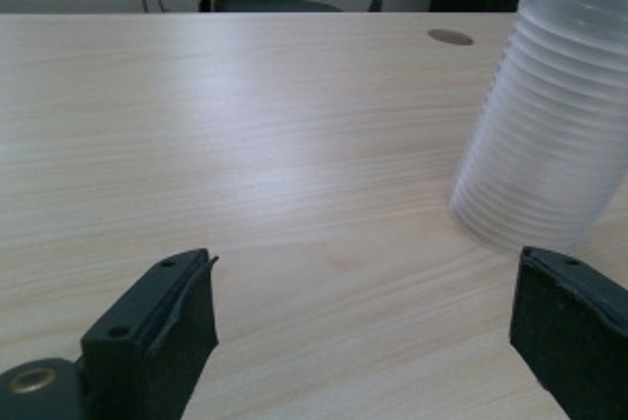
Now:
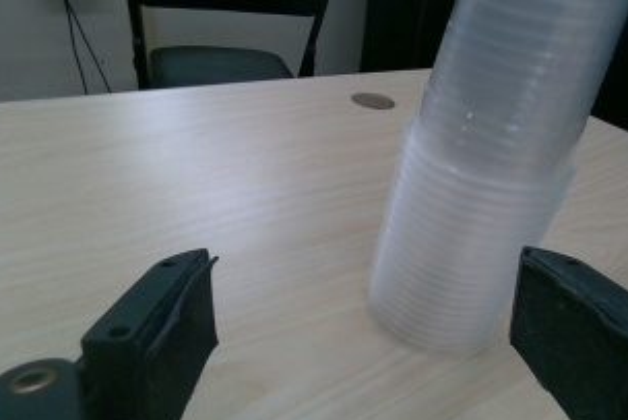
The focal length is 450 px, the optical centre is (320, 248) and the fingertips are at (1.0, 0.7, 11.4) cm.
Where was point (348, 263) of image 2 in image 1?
[429, 172]
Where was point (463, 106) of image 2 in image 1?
out of view
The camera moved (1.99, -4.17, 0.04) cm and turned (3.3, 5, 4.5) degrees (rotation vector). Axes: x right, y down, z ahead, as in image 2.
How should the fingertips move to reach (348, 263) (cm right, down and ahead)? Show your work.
In image 1: (429, 172)
Lens distortion: small
Corrected for the turn = (429, 172) rotated by (-3.3, -5, -4.5) degrees = (382, 193)
Disparity in y = 193 − 263 = -70 px
Pixels from centre = 193 − 248 = -55 px
Depth = (focal length × move down − pixels from centre × move ahead) / disparity = (450 × (-4.17) − (-55) × 0.04) / (-70) = (-1876.5 − (-2.2)) / (-70) = -1874.3 / (-70) = 26.8 cm
Right of the camera = (x − centre x) × depth / focal length = (348 − 320) × 26.8 / 450 = 1.7 cm
Down from the camera = (y − centre y) × depth / focal length = (263 − 248) × 26.8 / 450 = 0.9 cm
From the fingertips = (right, down, depth) − fingertips = (1.7, 0.9, 26.8) − (1.0, 0.7, 11.4) = (0.7, 0.2, 15.4) cm
Between the fingers? no
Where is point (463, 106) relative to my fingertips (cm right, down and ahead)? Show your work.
In image 1: out of view, so can't triangulate
Depth by eye ≈ 15.8 cm
Right of the camera = (x − centre x) × depth / focal length = (463 − 320) × 15.8 / 450 = 5.0 cm
Down from the camera = (y − centre y) × depth / focal length = (106 − 248) × 15.8 / 450 = -5.0 cm
From the fingertips = (right, down, depth) − fingertips = (5.0, -5.0, 15.8) − (1.0, 0.7, 11.4) = (4.0, -5.7, 4.4) cm
Between the fingers? no
